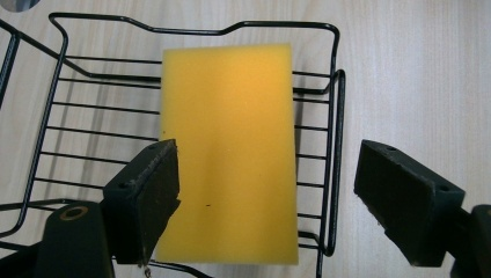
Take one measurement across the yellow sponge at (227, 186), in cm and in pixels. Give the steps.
Actual span ~ 10.9 cm
Opposite edges: (227, 48), (227, 262)
Span in pixels = 262 - 48 = 214 px
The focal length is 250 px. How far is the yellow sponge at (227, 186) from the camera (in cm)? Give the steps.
Depth = focal length * actual span / span in pixels = 250 * 10.9 / 214 = 12.7 cm
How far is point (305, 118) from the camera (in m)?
0.191
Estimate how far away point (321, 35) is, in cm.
20.0
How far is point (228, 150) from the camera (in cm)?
12.8
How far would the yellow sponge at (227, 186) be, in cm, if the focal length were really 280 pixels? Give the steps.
Depth = focal length * actual span / span in pixels = 280 * 10.9 / 214 = 14.3 cm
